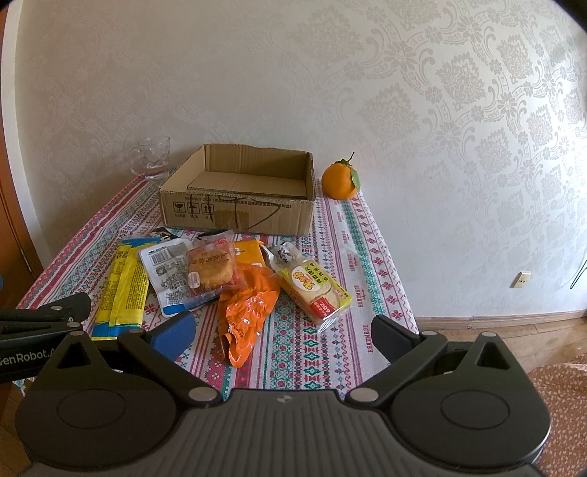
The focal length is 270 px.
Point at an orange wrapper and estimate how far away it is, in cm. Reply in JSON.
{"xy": [243, 310], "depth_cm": 29.1}
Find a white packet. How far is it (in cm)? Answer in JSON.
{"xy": [164, 260], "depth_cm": 34.2}
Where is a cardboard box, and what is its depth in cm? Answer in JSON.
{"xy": [280, 176], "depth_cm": 63.0}
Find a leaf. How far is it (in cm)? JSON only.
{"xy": [353, 173], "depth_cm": 55.9}
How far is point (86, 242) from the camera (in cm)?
38.7
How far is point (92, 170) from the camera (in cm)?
64.0
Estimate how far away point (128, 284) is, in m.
0.305
